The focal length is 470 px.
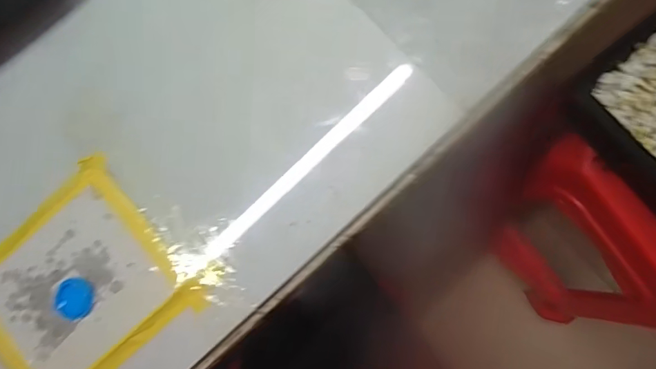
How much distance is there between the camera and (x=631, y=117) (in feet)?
1.655

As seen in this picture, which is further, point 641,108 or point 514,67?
point 641,108

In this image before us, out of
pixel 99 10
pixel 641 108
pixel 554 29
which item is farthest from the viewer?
pixel 641 108

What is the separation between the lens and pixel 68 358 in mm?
351

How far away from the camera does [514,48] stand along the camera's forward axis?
344mm

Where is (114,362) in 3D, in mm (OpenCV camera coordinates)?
(-159, 132, 347)

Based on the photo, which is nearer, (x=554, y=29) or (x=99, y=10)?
(x=554, y=29)

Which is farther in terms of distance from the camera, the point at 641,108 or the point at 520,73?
the point at 641,108

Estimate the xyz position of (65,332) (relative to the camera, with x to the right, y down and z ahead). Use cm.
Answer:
(-19.8, 11.2, 35.1)

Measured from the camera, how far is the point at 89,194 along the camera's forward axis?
356mm

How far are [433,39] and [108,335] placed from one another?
0.335 m

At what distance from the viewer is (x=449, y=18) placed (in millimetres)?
359

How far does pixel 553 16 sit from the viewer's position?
0.340 metres

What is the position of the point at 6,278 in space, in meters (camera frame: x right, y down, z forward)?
(-0.249, 0.072, 0.360)

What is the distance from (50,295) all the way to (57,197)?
75mm

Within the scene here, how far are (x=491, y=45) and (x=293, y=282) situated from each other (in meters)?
0.231

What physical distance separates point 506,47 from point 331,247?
197 mm

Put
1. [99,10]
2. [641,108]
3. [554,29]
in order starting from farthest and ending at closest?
[641,108]
[99,10]
[554,29]

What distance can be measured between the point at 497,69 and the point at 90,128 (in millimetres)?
317

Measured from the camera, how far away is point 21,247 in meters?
0.364

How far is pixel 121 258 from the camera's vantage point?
0.352 metres

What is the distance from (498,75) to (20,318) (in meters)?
0.404

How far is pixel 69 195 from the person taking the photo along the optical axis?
0.361m
